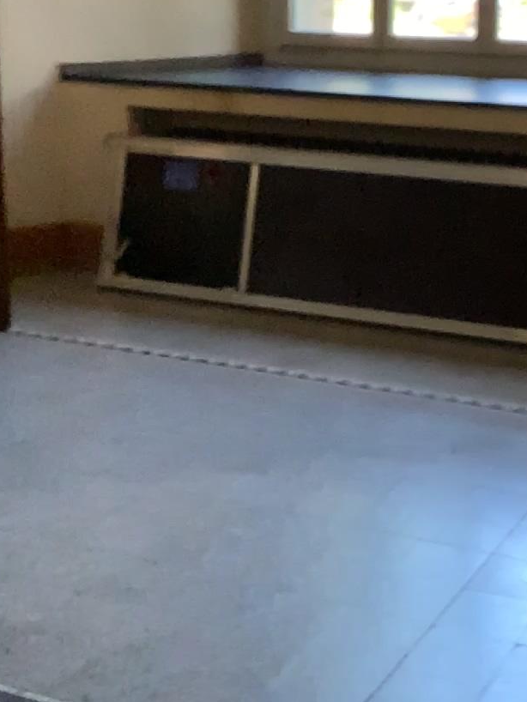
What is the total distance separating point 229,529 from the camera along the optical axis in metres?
3.64

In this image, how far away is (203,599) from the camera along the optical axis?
3.27m

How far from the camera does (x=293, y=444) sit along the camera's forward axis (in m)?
4.20

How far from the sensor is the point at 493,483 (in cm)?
388

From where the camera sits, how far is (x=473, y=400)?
456cm
